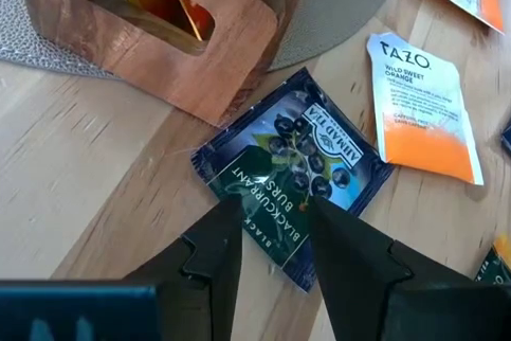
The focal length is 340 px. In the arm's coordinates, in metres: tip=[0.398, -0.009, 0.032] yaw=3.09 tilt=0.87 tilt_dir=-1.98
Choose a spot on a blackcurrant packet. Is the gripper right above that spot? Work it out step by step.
Blackcurrant packet: at (292, 155)
Going straight down, the gripper lands at: (254, 229)
Gap right in the image: about 0.016 m
Gap up in the image: about 0.032 m
Image right, in the arm's axes = (cos(yaw), sin(yaw)) = (cos(3.09), sin(3.09)) = (-0.999, 0.052)
Image up, in the arm's axes = (-sin(yaw), cos(yaw)) = (-0.052, -0.999)
Move = gap right * image right + gap up * image up = 0.016 * (-0.999, 0.052) + 0.032 * (-0.052, -0.999) = (-0.018, -0.031) m
New position = tip + move = (0.398, -0.009) + (-0.018, -0.031) = (0.380, -0.040) m
Distance to move = sqrt((-0.018)^2 + (-0.031)^2) = 0.036 m
Lined up (within 0.02 m)? 0.036 >= 0.02, so no
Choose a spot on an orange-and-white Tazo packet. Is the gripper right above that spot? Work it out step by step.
Orange-and-white Tazo packet: at (425, 139)
Going straight down, the gripper lands at: (254, 229)
Gap right in the image: about 0.094 m
Gap up in the image: about 0.052 m
Image right, in the arm's axes = (cos(yaw), sin(yaw)) = (cos(3.09), sin(3.09)) = (-0.999, 0.052)
Image up, in the arm's axes = (-sin(yaw), cos(yaw)) = (-0.052, -0.999)
Move = gap right * image right + gap up * image up = 0.094 * (-0.999, 0.052) + 0.052 * (-0.052, -0.999) = (-0.097, -0.047) m
New position = tip + move = (0.398, -0.009) + (-0.097, -0.047) = (0.301, -0.056) m
Distance to move = sqrt((-0.097)^2 + (-0.047)^2) = 0.108 m
Lined up (within 0.02 m)? 0.108 >= 0.02, so no
